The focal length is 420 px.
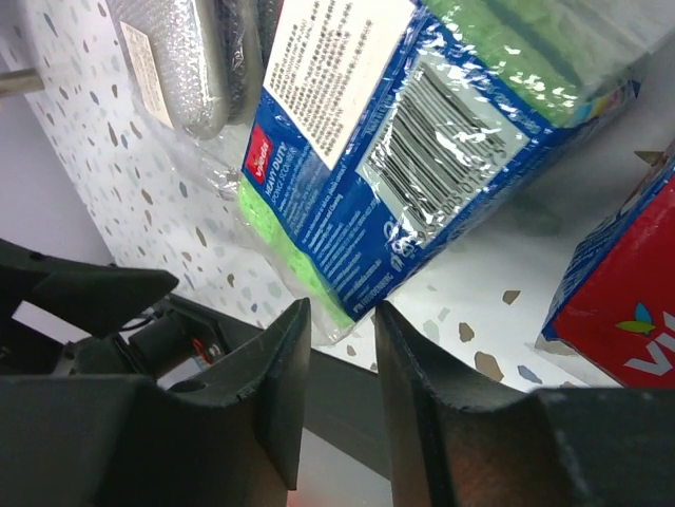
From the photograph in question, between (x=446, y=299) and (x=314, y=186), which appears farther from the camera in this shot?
(x=446, y=299)

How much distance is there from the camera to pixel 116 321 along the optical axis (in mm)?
262

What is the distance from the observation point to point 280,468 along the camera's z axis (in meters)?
0.09

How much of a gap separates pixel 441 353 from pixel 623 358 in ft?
0.12

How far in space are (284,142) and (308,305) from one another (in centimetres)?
5.4

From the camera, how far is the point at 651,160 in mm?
117

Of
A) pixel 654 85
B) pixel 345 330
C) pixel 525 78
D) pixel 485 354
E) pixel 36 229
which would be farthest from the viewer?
pixel 36 229

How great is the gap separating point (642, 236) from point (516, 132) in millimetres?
28

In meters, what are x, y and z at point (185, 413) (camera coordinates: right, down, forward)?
(-0.017, 0.016, 0.043)

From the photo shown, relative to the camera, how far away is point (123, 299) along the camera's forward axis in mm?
253

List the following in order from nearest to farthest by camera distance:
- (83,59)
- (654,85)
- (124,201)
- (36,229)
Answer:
1. (654,85)
2. (83,59)
3. (124,201)
4. (36,229)

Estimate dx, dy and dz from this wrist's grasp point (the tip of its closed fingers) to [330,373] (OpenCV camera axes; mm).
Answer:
(-10, 69, 168)

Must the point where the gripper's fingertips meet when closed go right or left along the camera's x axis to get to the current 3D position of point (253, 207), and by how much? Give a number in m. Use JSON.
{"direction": "left", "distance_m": 0.034}

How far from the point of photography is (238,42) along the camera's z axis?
0.502ft

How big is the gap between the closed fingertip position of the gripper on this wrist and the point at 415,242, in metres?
0.05

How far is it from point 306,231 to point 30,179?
2.208 ft

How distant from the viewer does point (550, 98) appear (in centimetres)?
7.0

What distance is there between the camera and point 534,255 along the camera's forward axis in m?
0.16

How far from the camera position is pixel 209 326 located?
1.467ft

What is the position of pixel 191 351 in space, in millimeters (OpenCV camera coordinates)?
(-188, 111, 503)

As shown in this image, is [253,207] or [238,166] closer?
[253,207]

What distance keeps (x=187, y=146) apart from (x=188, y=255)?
0.471 ft

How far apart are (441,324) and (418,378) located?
5.37 inches

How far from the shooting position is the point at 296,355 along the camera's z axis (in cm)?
11.1

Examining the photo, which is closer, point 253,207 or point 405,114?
point 405,114

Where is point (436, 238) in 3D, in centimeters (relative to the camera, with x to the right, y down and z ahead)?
(2.1, -0.5, 9.9)

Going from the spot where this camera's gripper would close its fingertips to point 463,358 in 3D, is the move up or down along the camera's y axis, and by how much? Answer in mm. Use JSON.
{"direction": "down", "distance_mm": 32}
